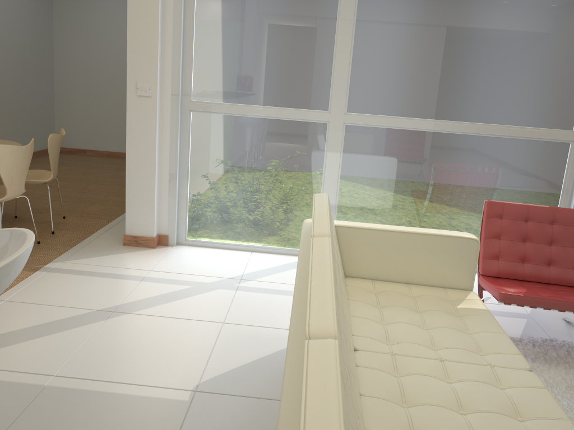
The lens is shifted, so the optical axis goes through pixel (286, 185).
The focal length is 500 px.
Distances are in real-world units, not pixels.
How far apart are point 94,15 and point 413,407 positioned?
26.5 feet

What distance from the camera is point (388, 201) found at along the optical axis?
4231mm

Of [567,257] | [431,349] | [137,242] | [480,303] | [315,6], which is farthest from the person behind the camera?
[137,242]

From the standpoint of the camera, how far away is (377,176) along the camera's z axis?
4192 mm

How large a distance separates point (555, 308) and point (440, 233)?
812mm

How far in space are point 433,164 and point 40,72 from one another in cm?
654

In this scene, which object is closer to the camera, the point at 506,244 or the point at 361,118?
the point at 506,244

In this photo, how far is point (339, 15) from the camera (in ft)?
12.9

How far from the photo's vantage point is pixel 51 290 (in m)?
3.34

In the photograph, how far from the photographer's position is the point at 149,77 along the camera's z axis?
3.99m

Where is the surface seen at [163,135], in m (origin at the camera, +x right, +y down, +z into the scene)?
(-1.03, -0.43, 4.17)

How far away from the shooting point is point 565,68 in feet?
12.9

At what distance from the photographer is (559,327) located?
3363 millimetres

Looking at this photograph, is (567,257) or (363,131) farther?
(363,131)

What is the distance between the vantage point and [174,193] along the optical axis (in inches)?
168

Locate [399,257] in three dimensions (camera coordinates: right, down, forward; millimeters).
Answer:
(620, 395, 2739)

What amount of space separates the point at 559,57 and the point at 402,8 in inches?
51.0

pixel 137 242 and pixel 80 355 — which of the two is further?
pixel 137 242

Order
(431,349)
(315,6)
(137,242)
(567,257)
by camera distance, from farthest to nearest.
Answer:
1. (137,242)
2. (315,6)
3. (567,257)
4. (431,349)

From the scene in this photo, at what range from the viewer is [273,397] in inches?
94.3

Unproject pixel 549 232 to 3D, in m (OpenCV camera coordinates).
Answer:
(1.73, 0.31, 3.26)

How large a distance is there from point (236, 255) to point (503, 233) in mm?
2116

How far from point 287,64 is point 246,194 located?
1.15m
